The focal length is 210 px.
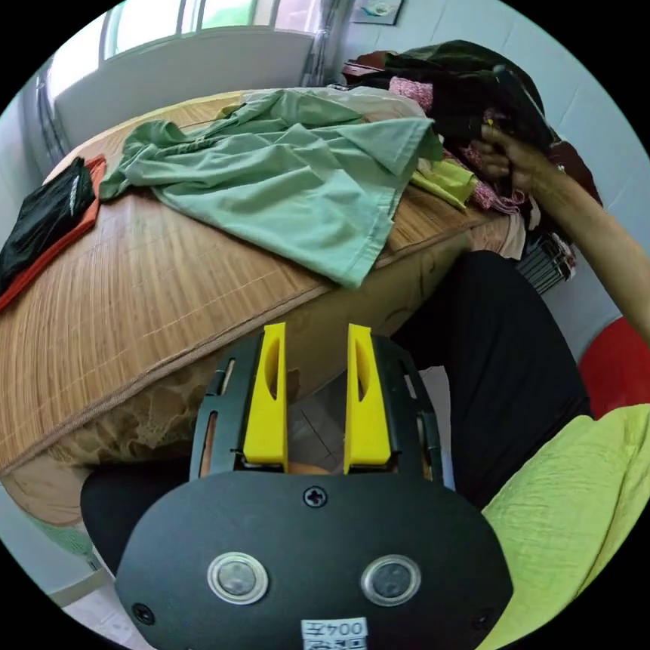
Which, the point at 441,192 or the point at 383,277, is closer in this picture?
the point at 383,277

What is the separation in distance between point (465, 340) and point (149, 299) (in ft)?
1.53

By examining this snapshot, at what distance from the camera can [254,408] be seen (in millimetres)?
73

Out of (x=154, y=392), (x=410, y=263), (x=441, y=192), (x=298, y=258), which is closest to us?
(x=154, y=392)

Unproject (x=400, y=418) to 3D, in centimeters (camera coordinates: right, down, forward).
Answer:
(2.9, 3.5, 7.2)

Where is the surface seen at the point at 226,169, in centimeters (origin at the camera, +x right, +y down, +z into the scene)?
(-15.3, -24.8, 26.2)

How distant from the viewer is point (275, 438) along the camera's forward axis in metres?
0.06

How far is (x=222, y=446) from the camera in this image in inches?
2.33

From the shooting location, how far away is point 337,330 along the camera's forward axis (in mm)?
265

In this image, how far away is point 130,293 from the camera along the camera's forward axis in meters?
0.18

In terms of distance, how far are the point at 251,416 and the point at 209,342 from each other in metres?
0.14

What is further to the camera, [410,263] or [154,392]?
[410,263]

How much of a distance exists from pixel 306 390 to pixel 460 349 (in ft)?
0.91

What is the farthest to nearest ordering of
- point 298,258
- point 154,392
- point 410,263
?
point 410,263
point 298,258
point 154,392

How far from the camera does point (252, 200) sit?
253 mm

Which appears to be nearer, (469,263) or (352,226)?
(352,226)

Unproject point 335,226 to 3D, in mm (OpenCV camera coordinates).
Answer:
(14, -123, 251)

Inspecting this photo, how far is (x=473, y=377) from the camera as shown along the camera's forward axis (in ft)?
0.96

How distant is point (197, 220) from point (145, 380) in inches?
8.92

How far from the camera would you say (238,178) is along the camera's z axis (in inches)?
10.93

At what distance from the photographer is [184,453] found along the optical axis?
199 millimetres

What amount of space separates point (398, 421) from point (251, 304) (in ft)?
0.59

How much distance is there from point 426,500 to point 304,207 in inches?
12.28
